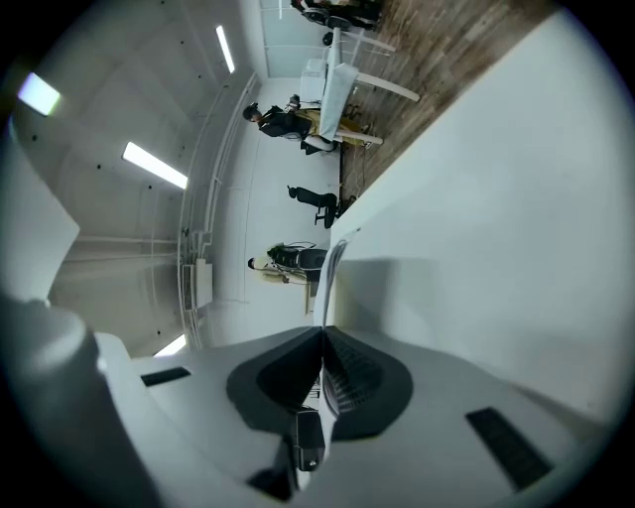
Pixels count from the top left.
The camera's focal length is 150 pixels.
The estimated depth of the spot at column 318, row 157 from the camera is 3.25 meters.
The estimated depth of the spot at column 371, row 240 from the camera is 0.18 meters.
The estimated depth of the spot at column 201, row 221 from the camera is 2.58 meters.
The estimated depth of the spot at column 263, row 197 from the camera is 3.14 meters.
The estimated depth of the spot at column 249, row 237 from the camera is 3.12 meters.
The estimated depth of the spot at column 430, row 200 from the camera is 0.09 meters.
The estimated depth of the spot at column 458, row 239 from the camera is 0.07 meters.
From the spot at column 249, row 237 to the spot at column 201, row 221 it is 1.08 meters.
